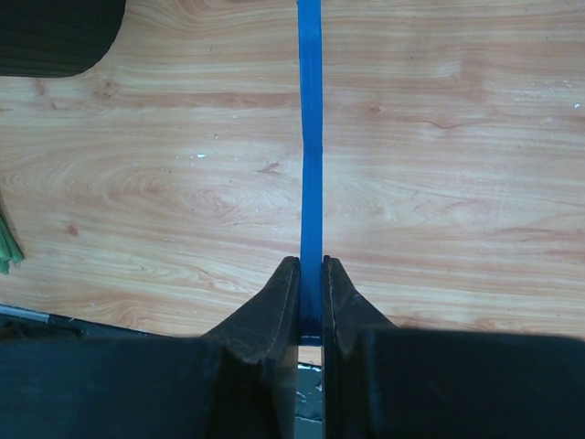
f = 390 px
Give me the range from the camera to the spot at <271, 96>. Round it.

~36cm.

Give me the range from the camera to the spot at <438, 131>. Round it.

~33cm.

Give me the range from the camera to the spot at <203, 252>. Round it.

~42cm.

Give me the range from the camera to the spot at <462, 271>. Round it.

~35cm.

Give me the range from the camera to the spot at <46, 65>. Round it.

~37cm.

